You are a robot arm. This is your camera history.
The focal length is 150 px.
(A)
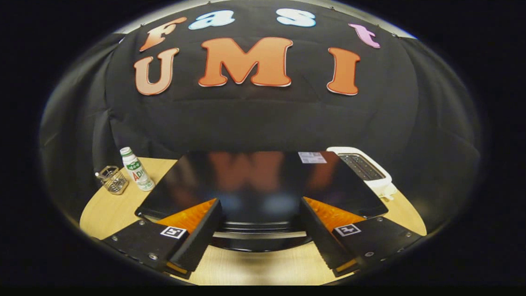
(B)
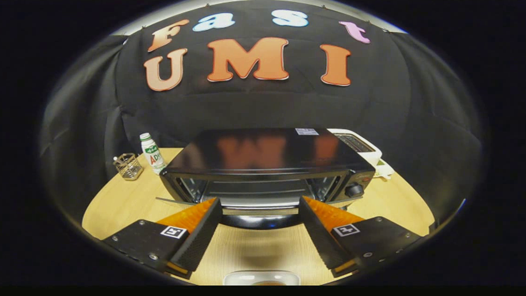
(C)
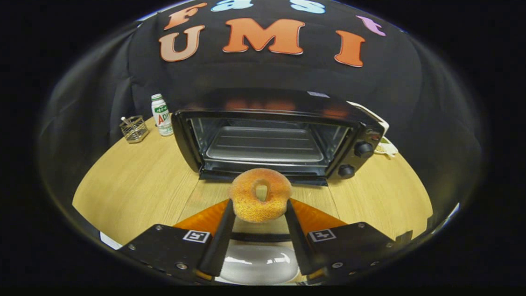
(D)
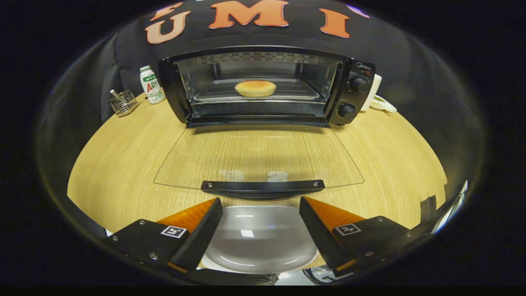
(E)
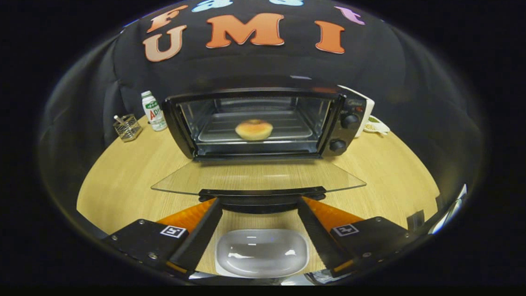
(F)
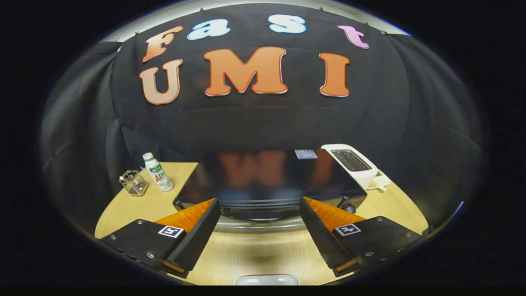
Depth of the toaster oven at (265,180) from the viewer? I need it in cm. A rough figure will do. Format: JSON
{"result_cm": 29}

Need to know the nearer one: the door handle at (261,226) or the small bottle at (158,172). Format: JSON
{"result": "door handle"}

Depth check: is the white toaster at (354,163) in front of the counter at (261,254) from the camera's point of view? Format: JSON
{"result": false}

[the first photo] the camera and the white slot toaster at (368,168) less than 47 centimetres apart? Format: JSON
{"result": true}

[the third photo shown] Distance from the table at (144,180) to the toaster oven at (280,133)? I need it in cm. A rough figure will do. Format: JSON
{"result_cm": 40}

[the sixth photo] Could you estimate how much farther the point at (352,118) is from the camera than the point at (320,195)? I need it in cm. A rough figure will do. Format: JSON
{"result_cm": 53}

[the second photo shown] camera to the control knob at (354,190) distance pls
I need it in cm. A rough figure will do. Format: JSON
{"result_cm": 22}

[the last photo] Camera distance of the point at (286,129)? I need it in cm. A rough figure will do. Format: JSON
{"result_cm": 81}

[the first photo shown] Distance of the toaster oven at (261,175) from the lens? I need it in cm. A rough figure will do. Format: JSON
{"result_cm": 24}

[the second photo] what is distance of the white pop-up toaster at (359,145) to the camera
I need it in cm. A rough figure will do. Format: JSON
{"result_cm": 39}

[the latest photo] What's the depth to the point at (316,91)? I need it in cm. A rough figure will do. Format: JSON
{"result_cm": 72}

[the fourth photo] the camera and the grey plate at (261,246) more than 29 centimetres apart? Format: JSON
{"result": false}

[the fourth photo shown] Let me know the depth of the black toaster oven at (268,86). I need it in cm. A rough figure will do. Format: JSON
{"result_cm": 24}

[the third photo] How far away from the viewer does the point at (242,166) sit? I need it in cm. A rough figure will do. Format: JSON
{"result_cm": 31}

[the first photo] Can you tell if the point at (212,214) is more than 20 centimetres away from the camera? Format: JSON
{"result": false}

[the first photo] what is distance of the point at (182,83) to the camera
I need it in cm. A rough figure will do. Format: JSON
{"result_cm": 62}

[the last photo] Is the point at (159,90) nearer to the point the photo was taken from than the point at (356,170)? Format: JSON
{"result": false}

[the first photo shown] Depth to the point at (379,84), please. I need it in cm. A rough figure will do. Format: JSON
{"result_cm": 59}

